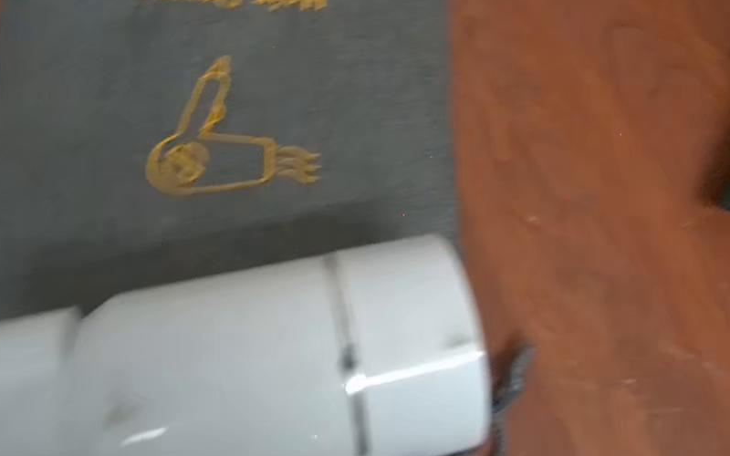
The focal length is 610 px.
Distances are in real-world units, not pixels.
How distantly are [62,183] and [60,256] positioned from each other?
3.0 centimetres

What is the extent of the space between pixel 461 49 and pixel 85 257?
7.42 inches

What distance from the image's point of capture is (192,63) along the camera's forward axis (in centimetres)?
28.0

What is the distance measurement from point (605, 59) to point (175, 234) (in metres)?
0.22

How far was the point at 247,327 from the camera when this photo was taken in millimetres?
184

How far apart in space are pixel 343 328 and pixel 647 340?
14.4 cm

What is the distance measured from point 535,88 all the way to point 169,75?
0.17 m

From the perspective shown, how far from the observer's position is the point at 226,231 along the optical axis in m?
0.26

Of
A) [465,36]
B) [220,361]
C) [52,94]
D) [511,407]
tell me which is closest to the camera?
[220,361]

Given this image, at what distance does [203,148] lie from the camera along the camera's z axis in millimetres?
267

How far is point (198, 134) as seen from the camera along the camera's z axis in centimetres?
26.9

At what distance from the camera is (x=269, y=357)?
0.594ft

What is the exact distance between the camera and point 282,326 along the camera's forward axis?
18.4 centimetres

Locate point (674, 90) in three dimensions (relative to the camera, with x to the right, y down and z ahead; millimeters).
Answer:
(154, -64, 294)

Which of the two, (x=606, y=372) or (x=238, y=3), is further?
(x=238, y=3)

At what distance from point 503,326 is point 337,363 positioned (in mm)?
98

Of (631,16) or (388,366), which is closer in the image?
(388,366)

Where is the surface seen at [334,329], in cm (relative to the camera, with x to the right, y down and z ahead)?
(-0.9, 2.7, 18.4)

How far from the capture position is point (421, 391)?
0.18 metres

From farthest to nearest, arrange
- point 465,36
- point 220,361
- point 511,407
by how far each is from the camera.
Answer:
point 465,36 → point 511,407 → point 220,361

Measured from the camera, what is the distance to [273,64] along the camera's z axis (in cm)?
28.2

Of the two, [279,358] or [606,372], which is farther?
[606,372]

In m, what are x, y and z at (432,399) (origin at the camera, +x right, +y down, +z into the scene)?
(0.020, 0.045, 0.186)
